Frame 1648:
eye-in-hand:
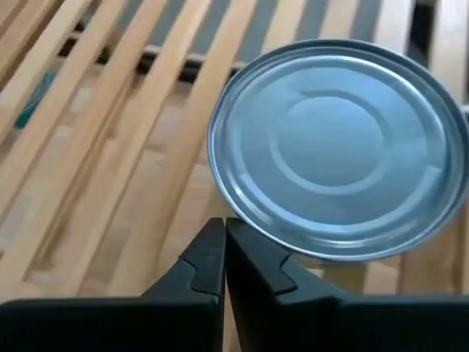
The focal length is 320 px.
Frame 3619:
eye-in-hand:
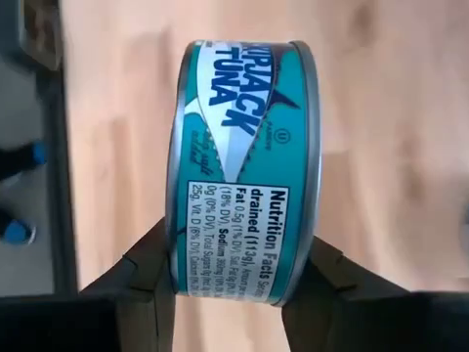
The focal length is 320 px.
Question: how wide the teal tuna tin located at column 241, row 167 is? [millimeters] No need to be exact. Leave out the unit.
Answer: 34

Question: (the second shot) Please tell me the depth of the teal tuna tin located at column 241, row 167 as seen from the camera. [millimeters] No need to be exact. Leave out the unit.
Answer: 70

